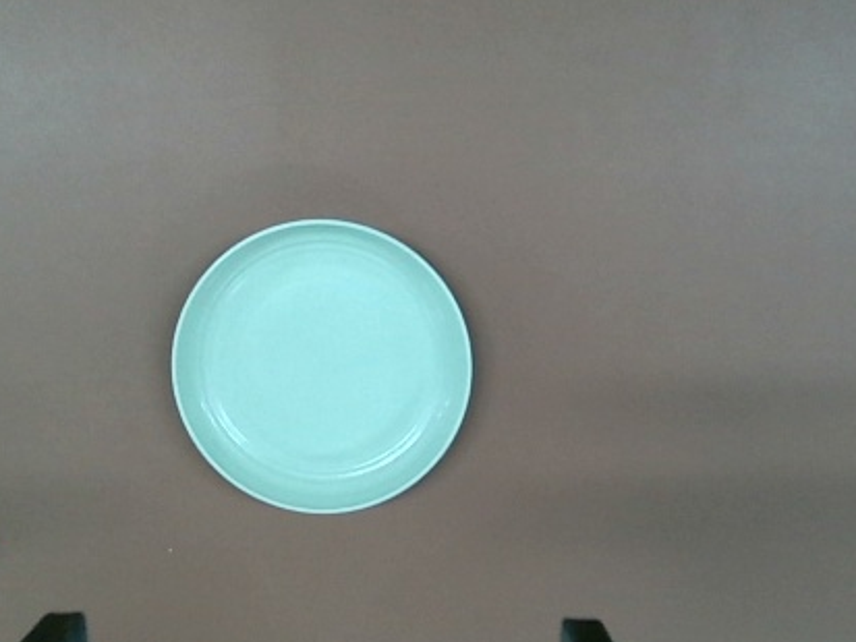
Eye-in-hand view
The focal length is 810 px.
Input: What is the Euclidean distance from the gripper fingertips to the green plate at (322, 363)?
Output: 39.1cm
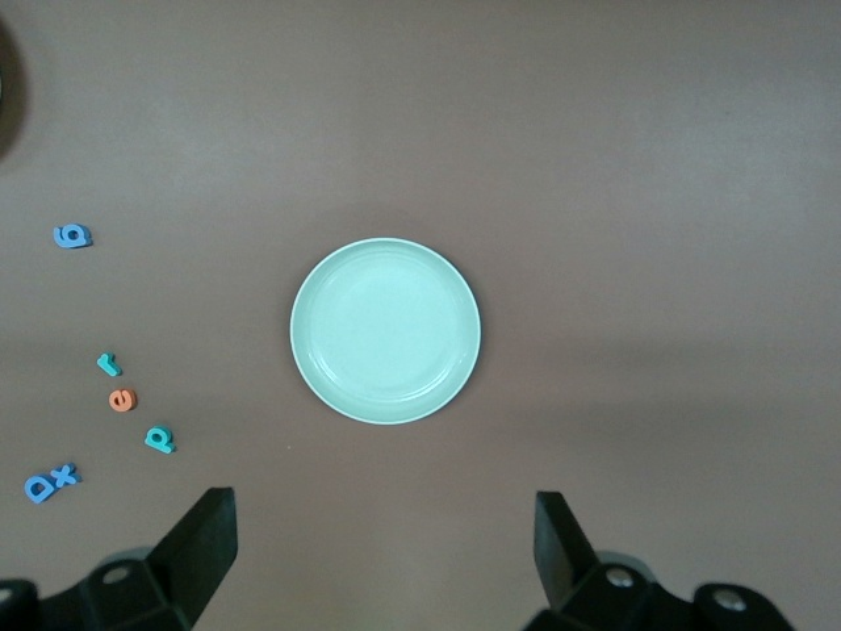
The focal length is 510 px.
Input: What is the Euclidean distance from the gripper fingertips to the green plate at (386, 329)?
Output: 39.1cm
